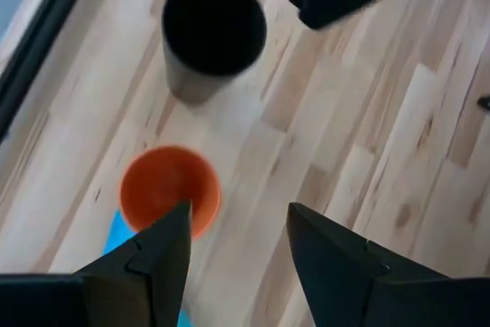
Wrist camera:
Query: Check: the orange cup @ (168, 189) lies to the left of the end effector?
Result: Yep
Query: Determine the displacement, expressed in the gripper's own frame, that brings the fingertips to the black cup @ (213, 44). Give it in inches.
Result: 0.6 inches to the left, then 2.7 inches up, then 8.6 inches forward
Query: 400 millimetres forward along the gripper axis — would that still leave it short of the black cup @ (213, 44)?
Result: Nope
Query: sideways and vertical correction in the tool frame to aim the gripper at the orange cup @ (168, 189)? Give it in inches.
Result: 2.5 inches to the left, then 3.0 inches down
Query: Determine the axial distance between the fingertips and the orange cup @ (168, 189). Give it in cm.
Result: 19.0 centimetres
